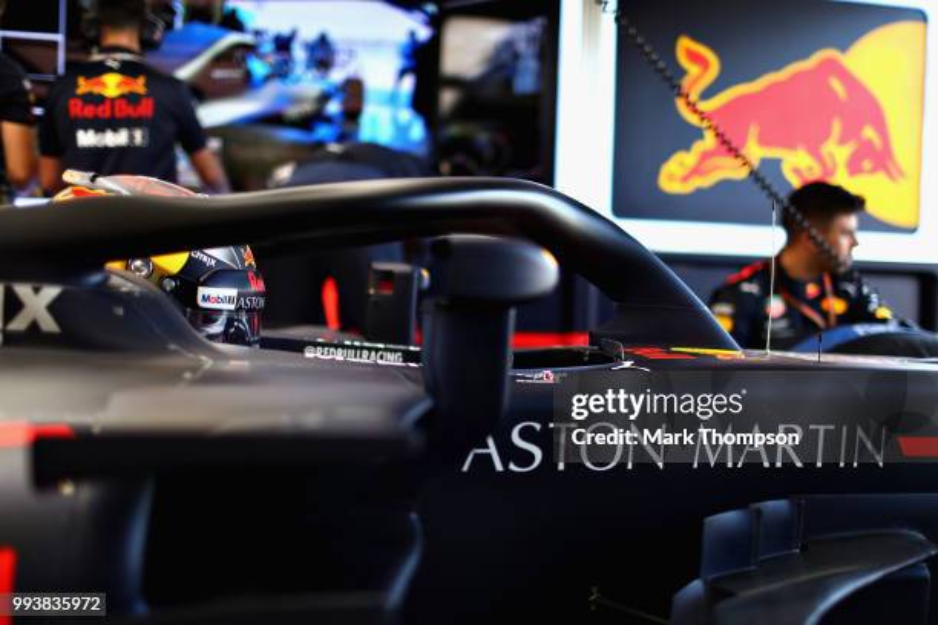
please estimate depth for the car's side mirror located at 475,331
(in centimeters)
173.5

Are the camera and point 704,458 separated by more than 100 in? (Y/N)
N

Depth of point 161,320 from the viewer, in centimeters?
186.8

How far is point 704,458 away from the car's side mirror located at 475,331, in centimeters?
44.8

